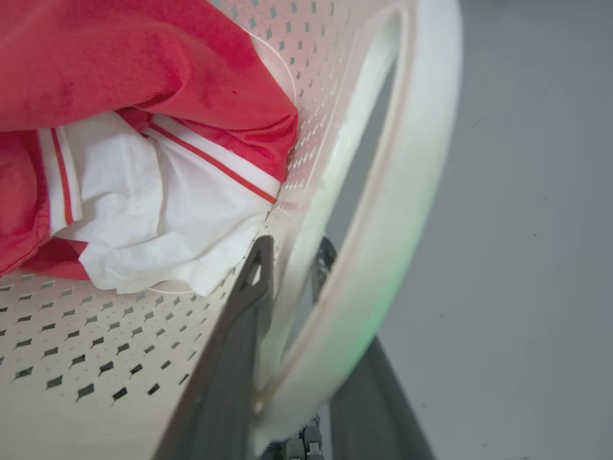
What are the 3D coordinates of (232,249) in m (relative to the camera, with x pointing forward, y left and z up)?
(0.221, 0.053, -0.014)

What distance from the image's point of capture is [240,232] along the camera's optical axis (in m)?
0.22

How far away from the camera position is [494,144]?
46.2cm

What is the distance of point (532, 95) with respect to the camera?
1.534 ft

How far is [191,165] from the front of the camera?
0.21 meters

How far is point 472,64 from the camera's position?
455mm

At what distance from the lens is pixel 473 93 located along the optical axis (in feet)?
1.51

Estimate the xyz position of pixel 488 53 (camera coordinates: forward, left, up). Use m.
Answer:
(0.459, -0.263, 0.256)

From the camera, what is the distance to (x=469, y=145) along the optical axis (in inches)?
18.06

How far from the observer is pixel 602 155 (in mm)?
480

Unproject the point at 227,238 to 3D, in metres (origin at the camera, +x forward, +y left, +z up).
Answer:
(0.220, 0.056, -0.006)

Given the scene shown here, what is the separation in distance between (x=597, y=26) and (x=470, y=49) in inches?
8.37

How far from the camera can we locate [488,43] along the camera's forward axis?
45.9cm
